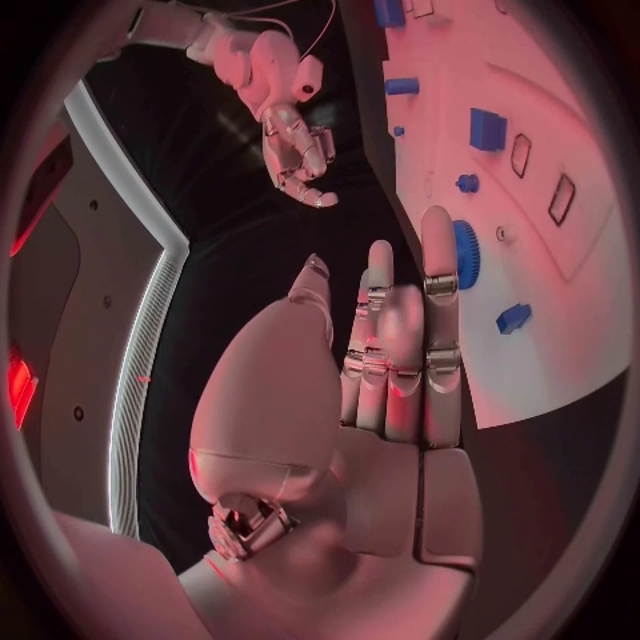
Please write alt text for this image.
Fisheye view of two robotic hands beside a pale surface with scattered blue parts under reddish light.
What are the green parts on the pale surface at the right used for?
The parts on that surface are blue rather than green, and their purpose is not evident from the photo.
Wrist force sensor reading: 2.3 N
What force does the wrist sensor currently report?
2.3 N
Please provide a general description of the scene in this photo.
A jointed robotic hand extends upward from the bottom of a circular wide-angle view, with a second robotic arm and hand visible near the top. To the right is a pale surface holding several blue parts, while a black covering and a bright light strip lie to the left. Much of the scene is tinted by reddish light.
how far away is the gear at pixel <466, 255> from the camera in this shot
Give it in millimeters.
144
